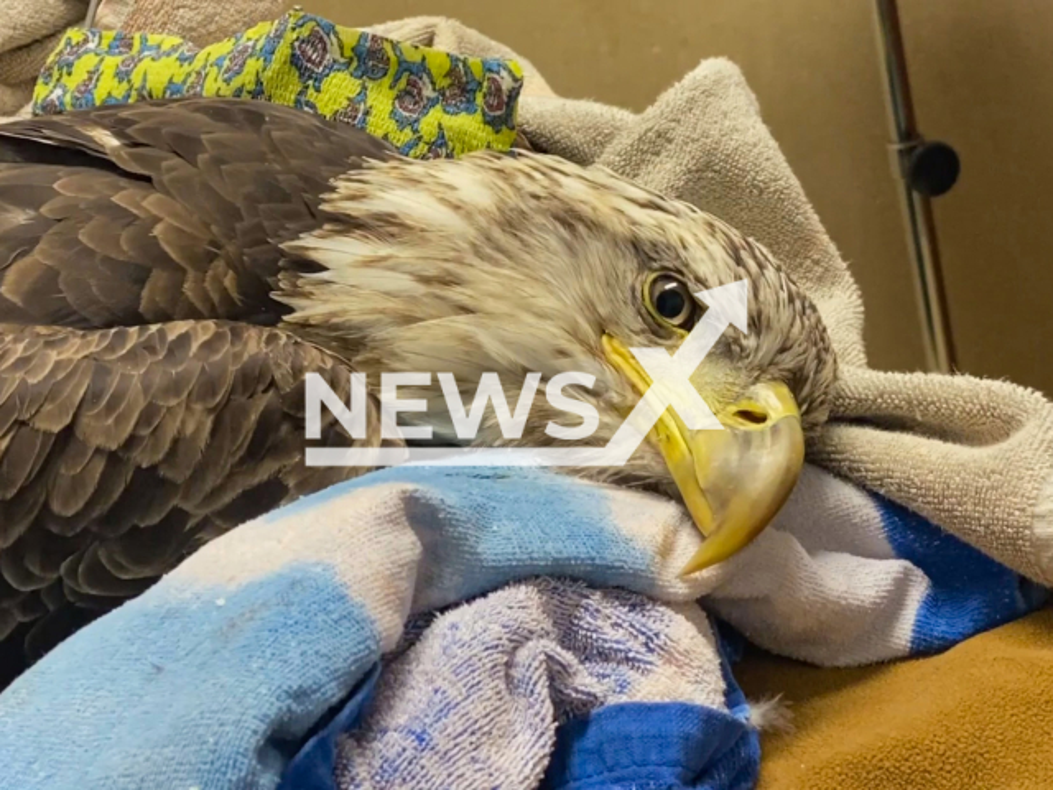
Question: what depth is the patterned fabric wrap at (300, 78) at
[centimetres] Answer in a sentence.
Answer: The patterned fabric wrap at (300, 78) appears at a camera distance of 47.7 cm.

